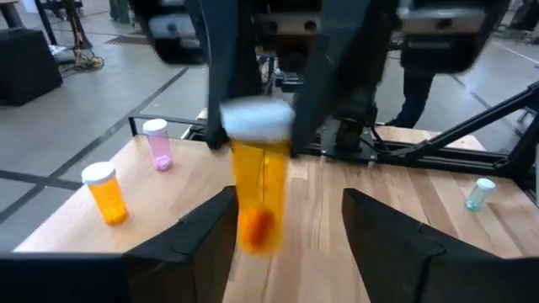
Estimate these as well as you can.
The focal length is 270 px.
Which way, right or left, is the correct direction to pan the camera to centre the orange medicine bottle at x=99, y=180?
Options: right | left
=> left
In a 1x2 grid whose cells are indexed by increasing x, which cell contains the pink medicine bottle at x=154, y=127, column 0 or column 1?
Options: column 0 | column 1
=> column 0
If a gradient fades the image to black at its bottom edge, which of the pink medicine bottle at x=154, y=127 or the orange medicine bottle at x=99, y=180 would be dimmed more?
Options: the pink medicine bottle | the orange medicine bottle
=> the orange medicine bottle
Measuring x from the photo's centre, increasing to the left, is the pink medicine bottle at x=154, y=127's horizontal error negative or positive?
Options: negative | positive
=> positive
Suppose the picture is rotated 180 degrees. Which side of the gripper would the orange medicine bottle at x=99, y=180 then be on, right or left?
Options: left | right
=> right
